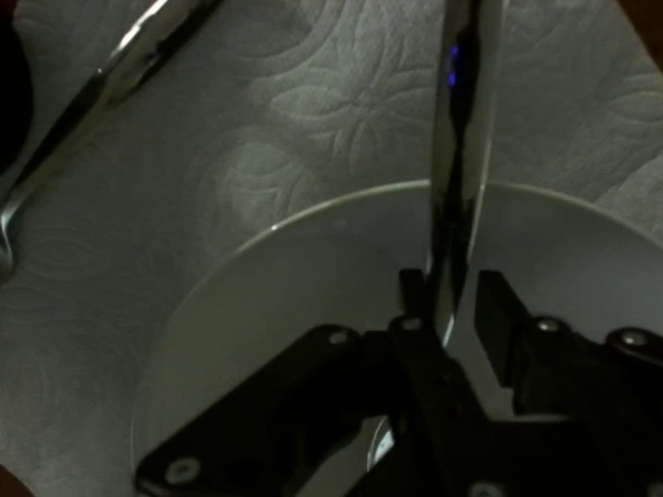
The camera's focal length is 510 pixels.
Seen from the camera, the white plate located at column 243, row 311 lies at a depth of 16.5cm.
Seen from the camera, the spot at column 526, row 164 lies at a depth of 16.8cm.
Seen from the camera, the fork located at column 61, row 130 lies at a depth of 17.4cm.
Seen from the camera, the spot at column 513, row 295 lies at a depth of 14.5cm.
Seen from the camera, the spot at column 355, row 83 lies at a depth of 16.2cm.
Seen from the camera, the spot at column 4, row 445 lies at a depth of 21.9cm.
